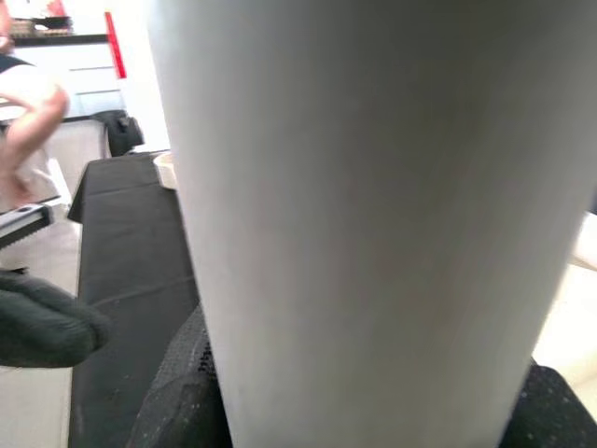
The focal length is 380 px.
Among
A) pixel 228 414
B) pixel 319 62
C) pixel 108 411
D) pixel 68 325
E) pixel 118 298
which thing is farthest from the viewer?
pixel 118 298

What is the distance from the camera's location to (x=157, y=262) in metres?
0.371

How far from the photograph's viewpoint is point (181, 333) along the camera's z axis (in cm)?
7.2

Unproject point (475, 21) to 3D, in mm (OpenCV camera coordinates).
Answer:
(16, -18, 34)

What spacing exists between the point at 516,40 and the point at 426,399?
4.6 cm

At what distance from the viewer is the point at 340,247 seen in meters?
0.044

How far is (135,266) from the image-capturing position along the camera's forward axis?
0.367 meters

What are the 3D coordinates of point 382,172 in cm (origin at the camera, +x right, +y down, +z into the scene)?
(0.9, -0.5, 3.9)

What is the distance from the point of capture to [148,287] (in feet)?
1.115

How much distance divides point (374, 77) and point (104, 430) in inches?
10.53

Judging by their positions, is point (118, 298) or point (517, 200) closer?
point (517, 200)

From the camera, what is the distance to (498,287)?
0.149 feet

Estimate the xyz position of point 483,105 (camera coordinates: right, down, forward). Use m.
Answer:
(0.018, -0.011, 0.036)

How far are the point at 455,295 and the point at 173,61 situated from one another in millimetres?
42

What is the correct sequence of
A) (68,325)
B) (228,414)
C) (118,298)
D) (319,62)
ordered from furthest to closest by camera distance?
(118,298) → (68,325) → (228,414) → (319,62)

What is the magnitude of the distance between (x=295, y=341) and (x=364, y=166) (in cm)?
2.6

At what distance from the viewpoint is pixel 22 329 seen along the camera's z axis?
134 millimetres

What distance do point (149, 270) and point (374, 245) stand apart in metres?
0.356

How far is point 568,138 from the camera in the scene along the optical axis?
0.128 ft

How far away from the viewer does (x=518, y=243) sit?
0.043m

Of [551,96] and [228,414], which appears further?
[228,414]

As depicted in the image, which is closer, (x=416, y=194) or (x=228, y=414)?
(x=416, y=194)

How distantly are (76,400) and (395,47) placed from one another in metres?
0.297
